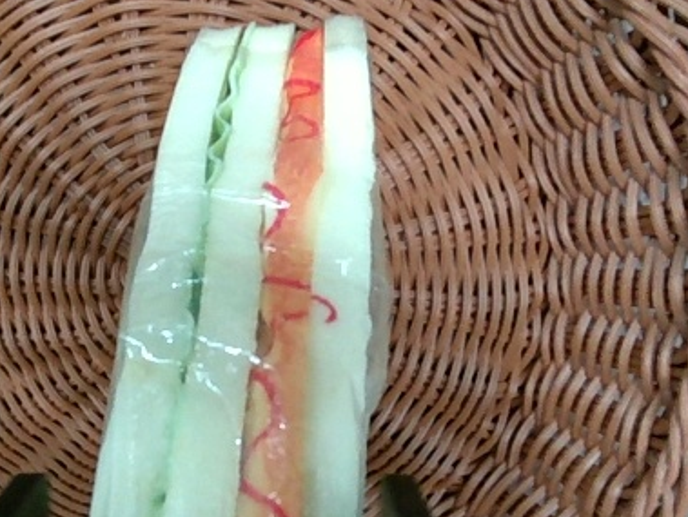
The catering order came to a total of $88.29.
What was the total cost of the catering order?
$88.29
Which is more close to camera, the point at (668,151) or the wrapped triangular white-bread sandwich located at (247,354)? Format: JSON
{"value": "wrapped triangular white-bread sandwich located at (247,354)"}
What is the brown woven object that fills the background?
A wicker basket
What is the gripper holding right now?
Nothing
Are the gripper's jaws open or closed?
Open
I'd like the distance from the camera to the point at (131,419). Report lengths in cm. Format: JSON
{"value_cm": 12.5}
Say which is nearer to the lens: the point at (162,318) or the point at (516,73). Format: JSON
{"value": "point at (162,318)"}
